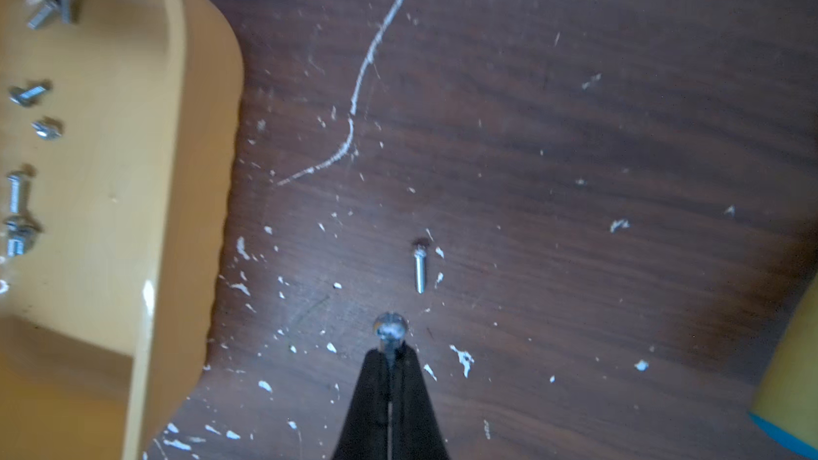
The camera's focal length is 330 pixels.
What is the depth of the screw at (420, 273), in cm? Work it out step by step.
Actual size ≈ 2.6 cm
Endpoints: (420, 243), (420, 293)
Apparent size = 293 − 243 = 50 px
Depth = focal length × actual size ÷ apparent size = 330 × 2.6 ÷ 50 = 17.2 cm
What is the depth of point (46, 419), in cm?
18.2
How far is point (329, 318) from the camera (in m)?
0.190
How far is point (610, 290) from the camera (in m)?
0.175
